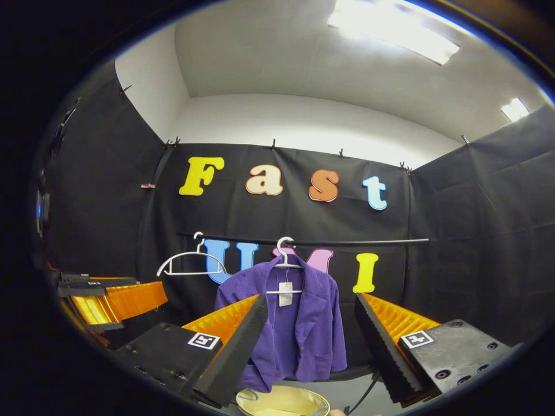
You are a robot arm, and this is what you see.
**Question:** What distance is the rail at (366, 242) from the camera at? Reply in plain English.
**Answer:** From where the picture was taken, the rail at (366, 242) is about 43.8 centimeters away.

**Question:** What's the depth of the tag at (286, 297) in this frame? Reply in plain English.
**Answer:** From the viewpoint of this photo, the tag at (286, 297) is 49.8 centimeters away.

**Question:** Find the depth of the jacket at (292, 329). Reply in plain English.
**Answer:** The jacket at (292, 329) lies at roughly 44.8 centimeters from the camera.

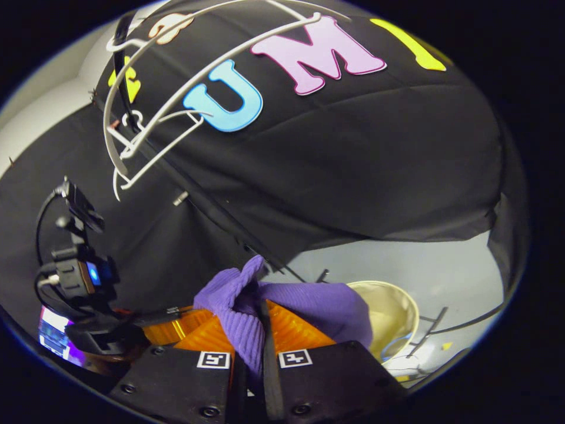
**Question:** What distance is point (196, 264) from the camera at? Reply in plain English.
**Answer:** From where the picture was taken, point (196, 264) is about 108.7 centimeters away.

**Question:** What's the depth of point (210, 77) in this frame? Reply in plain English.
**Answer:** From the viewpoint of this photo, point (210, 77) is 44.9 centimeters away.

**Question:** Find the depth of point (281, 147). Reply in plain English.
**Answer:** Point (281, 147) lies at roughly 65.4 centimeters from the camera.

